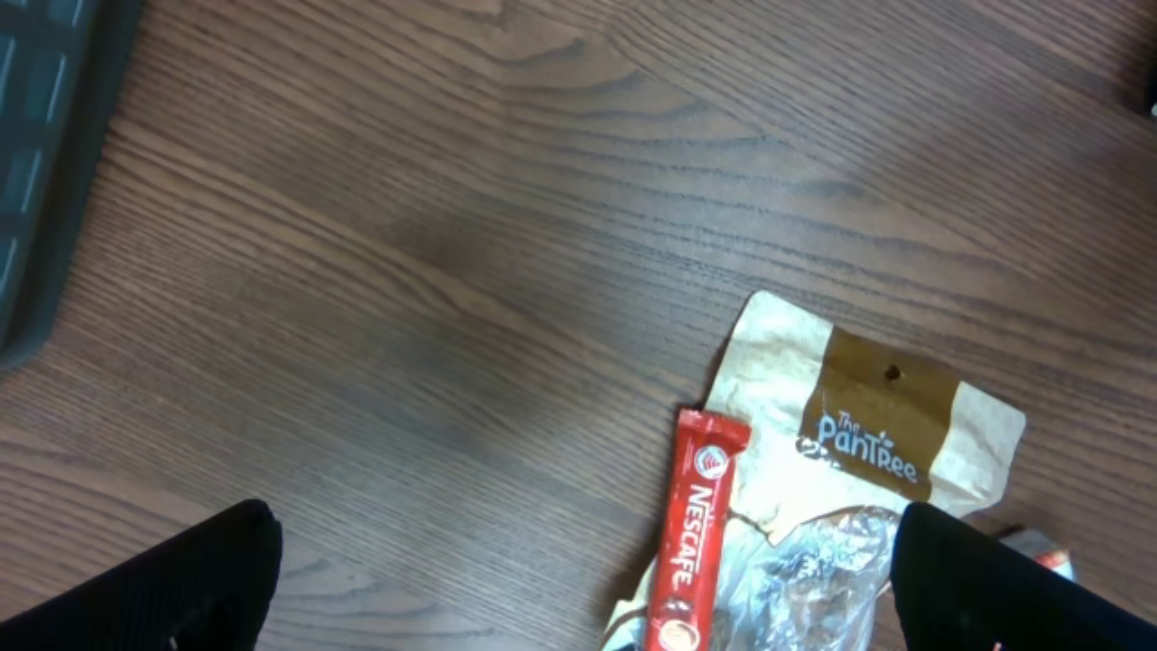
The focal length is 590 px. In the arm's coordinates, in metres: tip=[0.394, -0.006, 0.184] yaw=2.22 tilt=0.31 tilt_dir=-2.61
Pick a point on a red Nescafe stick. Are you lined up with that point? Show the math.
Red Nescafe stick: pixel (713, 436)
Going straight down, the gripper lands at: (564, 339)
Offset right in the picture ≈ 0.070 m
Offset up in the picture ≈ -0.042 m
Picture right, in the arm's axes = (cos(yaw), sin(yaw)) = (cos(2.22), sin(2.22)) = (-0.605, 0.797)
Picture up, in the arm's axes = (-sin(yaw), cos(yaw)) = (-0.797, -0.605)
Move = offset right · picture right + offset up · picture up = 0.070 · (-0.605, 0.797) + (-0.042) · (-0.797, -0.605) = (-0.009, 0.081) m
Goal = tip + move = (0.394, -0.006) + (-0.009, 0.081) = (0.385, 0.075) m
Length of the move = √((-0.009)² + 0.081²) = 0.081 m
Lined up (within 0.02 m)? 0.081 ≥ 0.02, so no
